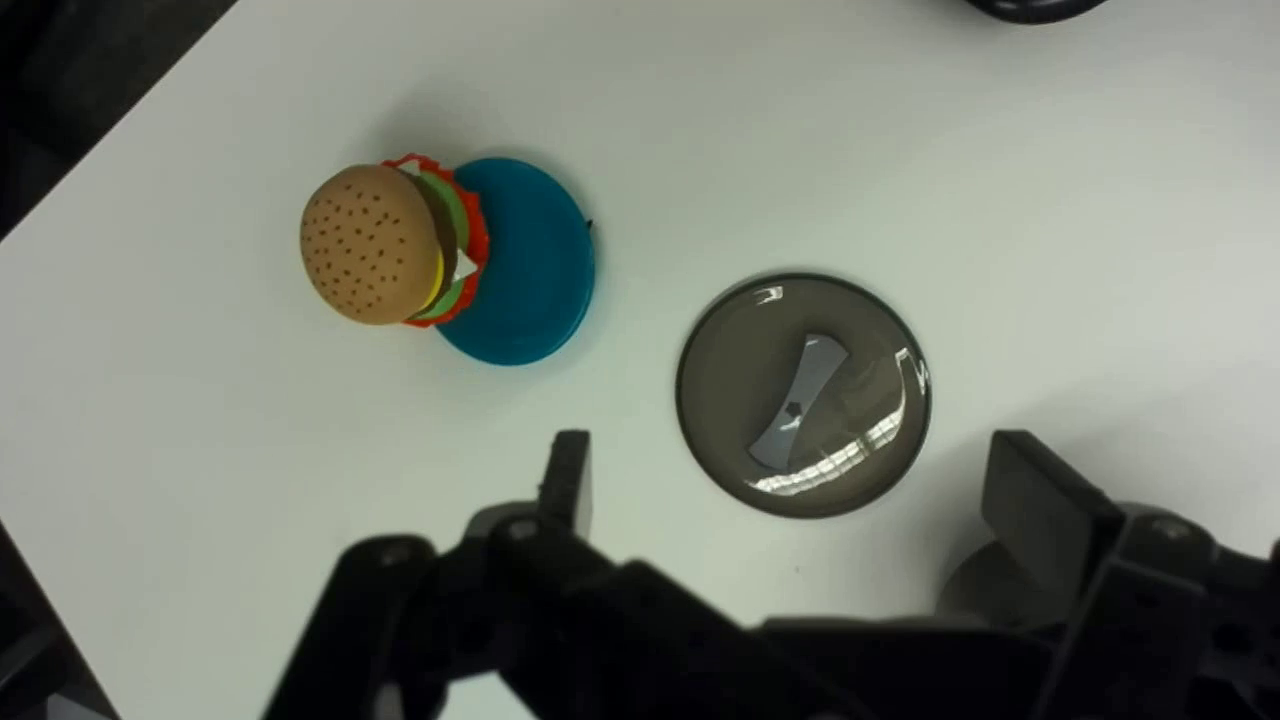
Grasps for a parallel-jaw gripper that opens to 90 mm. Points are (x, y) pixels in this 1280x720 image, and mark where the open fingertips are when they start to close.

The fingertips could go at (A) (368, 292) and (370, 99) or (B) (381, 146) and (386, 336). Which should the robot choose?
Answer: B

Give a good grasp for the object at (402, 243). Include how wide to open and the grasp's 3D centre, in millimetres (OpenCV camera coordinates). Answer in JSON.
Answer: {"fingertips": [[384, 142], [415, 342]], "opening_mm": 89, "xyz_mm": [-109, -52, 329]}

